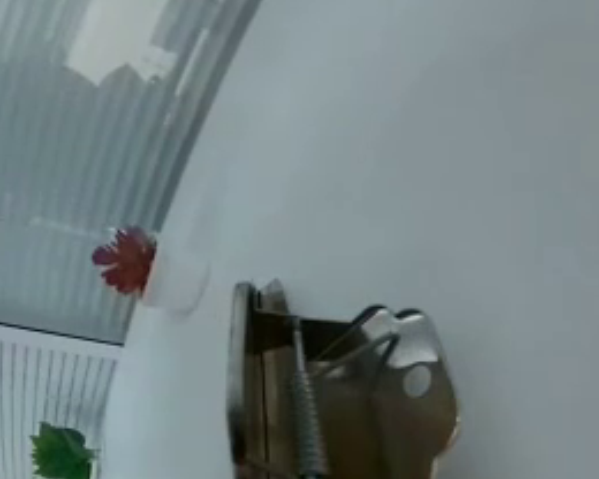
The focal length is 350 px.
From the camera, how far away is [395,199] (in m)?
0.14

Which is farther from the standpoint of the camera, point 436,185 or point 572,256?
point 436,185

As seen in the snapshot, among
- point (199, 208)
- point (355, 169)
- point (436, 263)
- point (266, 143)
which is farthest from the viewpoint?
point (199, 208)

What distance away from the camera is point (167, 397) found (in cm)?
28.1

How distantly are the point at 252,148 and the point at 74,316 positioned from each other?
423 millimetres

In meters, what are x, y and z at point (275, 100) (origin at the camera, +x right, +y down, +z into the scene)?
(-0.017, -0.110, 0.282)

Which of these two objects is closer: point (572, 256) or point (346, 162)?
point (572, 256)

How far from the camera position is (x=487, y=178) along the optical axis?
4.47 inches

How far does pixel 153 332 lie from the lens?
377mm

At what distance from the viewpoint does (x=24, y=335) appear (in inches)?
17.54

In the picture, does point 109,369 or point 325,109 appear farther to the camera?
point 109,369

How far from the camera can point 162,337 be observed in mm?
344

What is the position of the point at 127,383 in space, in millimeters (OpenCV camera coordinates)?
(-250, 198, 435)

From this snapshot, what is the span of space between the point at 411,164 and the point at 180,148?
0.41 meters

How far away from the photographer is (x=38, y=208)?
421 mm

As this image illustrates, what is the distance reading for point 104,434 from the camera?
21.32 inches

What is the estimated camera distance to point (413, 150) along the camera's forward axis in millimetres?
144

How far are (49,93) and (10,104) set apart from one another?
53mm

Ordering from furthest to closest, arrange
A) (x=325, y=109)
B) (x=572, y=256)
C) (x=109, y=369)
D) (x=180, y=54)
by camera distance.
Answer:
(x=109, y=369), (x=180, y=54), (x=325, y=109), (x=572, y=256)

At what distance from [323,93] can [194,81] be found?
0.30m

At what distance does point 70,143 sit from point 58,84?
0.08 m

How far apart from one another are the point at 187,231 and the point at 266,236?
18.1 cm

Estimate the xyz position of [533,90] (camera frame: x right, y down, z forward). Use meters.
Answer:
(0.076, -0.053, 0.109)
